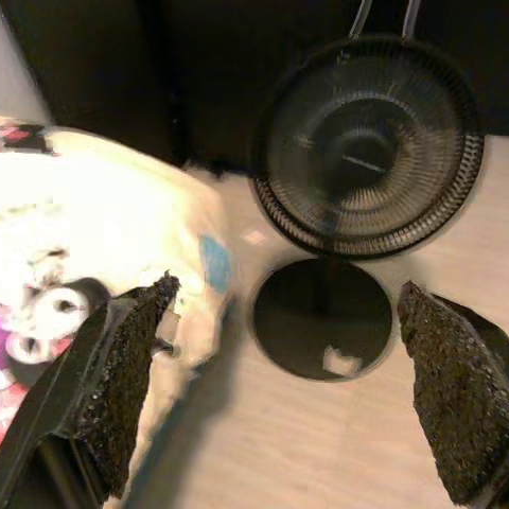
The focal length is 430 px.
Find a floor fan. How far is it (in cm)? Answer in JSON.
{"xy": [367, 147], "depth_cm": 65.9}
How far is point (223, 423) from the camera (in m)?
0.877
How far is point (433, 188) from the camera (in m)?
0.658
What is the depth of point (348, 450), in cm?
82.0
